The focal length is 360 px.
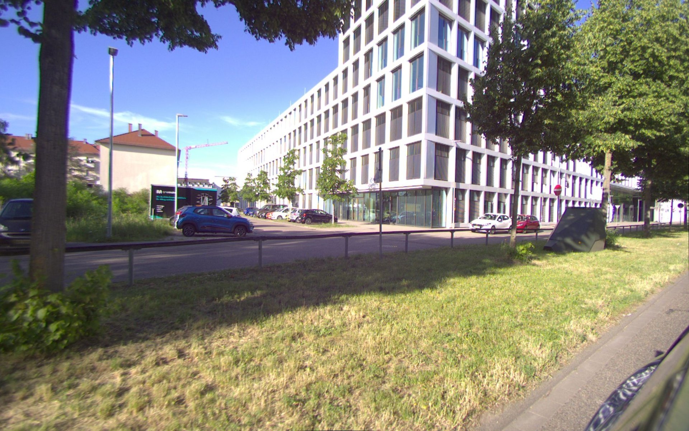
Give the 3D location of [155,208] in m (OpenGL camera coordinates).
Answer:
(-12.03, 0.20, -23.26)

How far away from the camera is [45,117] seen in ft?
11.2

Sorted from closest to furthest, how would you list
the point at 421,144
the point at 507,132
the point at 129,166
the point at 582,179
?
1. the point at 507,132
2. the point at 421,144
3. the point at 582,179
4. the point at 129,166

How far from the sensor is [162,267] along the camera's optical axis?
808 centimetres

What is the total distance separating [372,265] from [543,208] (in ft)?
138

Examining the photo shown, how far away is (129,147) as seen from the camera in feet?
217

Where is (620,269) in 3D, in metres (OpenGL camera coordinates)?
(6.72, -1.34, -8.54)

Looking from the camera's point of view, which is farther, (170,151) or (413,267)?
(170,151)

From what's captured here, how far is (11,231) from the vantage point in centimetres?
1001

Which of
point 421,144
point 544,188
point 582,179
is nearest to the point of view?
point 421,144

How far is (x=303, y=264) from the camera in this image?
810 centimetres

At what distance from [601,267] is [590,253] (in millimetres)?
3577

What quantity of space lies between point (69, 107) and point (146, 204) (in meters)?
23.0

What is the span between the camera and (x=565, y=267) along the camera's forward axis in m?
8.65

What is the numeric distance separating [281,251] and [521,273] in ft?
22.5

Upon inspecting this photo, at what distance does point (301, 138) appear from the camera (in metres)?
54.0

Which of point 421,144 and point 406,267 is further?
point 421,144

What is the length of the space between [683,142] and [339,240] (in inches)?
814

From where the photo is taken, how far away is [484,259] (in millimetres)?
9215

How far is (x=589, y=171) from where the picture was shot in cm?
5295

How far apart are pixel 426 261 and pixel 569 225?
7.75m

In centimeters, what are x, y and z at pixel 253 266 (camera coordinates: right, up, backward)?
(-186, -114, -769)

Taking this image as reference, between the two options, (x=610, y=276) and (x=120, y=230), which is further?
(x=120, y=230)
